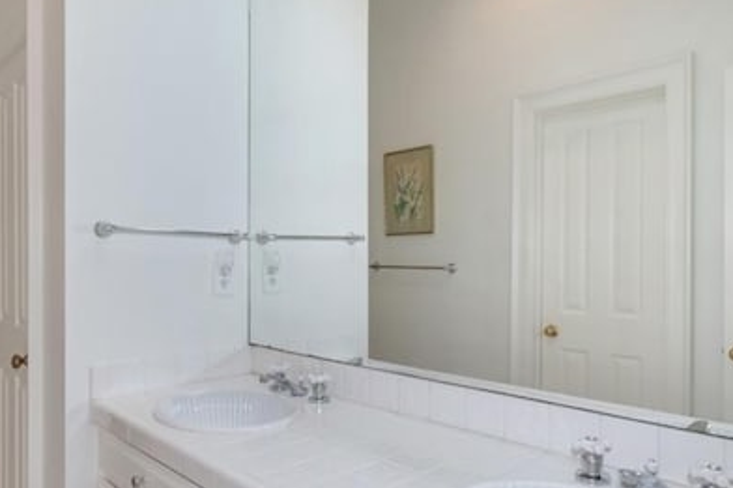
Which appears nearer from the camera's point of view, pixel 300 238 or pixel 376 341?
pixel 376 341

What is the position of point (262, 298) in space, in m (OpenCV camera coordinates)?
(-0.38, 0.20, 1.91)

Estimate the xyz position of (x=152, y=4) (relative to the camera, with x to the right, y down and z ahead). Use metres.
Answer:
(-0.68, -0.75, 1.63)

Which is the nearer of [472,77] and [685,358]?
[685,358]

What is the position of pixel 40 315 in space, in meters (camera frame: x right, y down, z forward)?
(-0.99, 0.22, 1.50)

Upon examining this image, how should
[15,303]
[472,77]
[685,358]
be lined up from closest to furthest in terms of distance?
[685,358] < [472,77] < [15,303]

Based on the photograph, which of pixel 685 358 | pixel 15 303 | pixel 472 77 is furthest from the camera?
pixel 15 303

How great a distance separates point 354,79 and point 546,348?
37.9 inches

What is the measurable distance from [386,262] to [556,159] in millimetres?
519

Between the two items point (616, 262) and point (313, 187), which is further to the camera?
point (313, 187)

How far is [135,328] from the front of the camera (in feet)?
5.11

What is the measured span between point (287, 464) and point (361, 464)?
0.49ft

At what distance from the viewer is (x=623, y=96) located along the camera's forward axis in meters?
1.18

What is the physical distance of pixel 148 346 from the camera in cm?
159

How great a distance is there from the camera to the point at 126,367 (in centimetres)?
152

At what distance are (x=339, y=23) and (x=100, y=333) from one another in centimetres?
122

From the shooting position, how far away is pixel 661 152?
1.14m

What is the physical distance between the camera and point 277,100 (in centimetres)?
194

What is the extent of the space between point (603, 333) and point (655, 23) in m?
0.63

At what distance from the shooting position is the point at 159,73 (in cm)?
164

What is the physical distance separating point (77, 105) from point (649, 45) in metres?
1.39

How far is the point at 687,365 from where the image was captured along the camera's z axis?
110 centimetres

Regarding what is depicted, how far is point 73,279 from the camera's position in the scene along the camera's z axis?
141 cm
